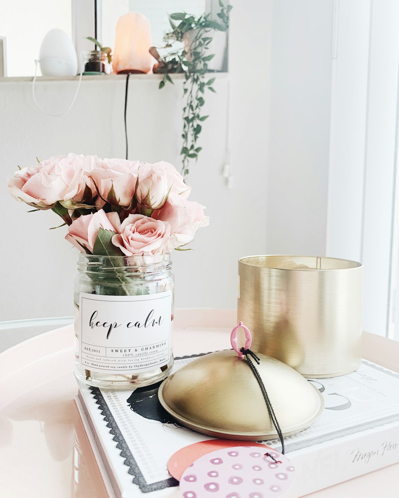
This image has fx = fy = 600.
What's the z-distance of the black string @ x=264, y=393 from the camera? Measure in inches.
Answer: about 17.6 in
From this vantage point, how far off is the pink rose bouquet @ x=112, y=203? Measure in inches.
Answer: about 20.0 in
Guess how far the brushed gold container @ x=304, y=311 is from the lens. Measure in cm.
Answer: about 52.9 cm
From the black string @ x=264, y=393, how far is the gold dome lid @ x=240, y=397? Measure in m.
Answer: about 0.018 m
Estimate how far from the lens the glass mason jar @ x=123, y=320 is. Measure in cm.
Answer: about 50.2 cm
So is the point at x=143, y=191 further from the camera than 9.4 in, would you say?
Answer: yes
